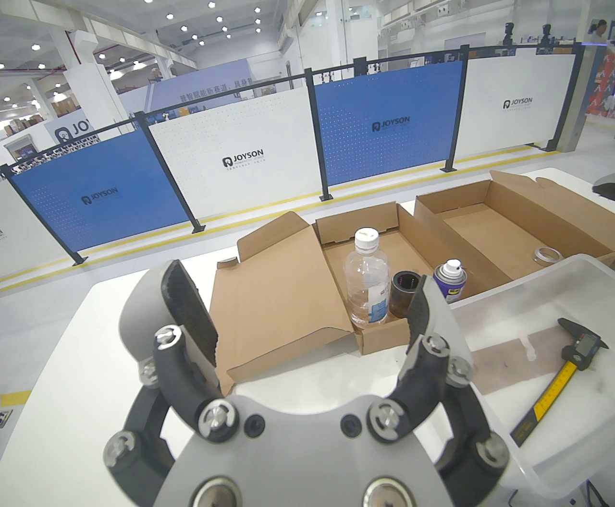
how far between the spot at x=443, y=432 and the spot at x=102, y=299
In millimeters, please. It comes to 779 millimeters.
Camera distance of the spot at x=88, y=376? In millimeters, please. Looks like 417 millimeters.
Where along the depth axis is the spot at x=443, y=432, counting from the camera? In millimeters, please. Estimated at 271 millimeters.
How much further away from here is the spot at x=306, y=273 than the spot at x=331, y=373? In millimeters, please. 93 millimeters behind.
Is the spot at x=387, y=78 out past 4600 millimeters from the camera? no
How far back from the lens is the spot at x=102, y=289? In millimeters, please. Close to 614 millimeters.
